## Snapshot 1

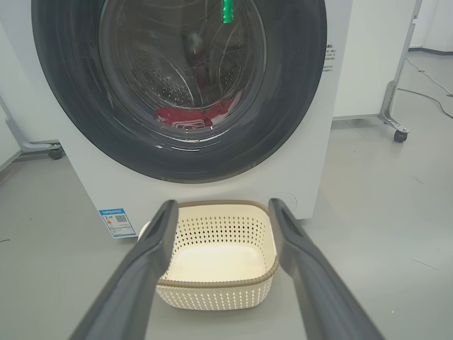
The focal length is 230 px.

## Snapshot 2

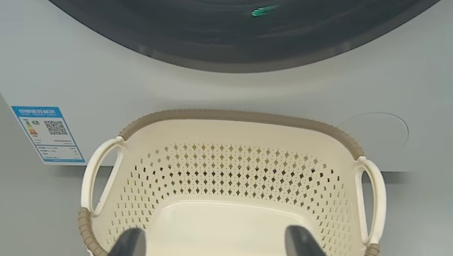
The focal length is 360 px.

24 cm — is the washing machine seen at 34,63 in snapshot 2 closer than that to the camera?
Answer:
Nope
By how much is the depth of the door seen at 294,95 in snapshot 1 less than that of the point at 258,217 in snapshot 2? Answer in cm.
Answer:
6.7
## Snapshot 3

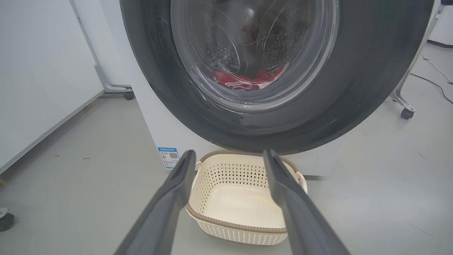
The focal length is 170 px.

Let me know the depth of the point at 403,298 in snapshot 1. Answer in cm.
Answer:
49.1
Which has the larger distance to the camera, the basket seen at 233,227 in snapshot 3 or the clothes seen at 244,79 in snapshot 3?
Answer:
clothes
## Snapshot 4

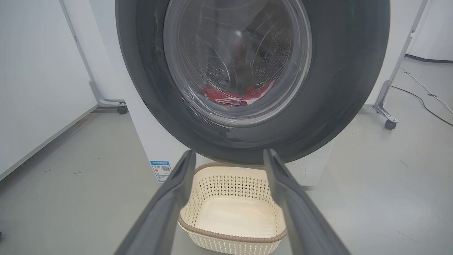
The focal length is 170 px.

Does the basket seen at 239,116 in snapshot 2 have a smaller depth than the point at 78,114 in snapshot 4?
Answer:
Yep
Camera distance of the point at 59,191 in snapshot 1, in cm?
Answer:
91.8
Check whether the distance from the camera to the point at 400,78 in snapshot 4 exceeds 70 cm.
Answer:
Yep
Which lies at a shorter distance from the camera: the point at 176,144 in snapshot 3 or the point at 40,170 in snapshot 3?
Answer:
point at 176,144 in snapshot 3
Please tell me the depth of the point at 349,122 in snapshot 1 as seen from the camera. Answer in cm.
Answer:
131.4
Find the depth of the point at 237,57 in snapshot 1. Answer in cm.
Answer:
46.2
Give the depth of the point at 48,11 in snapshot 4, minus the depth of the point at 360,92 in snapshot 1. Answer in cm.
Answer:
-35.4
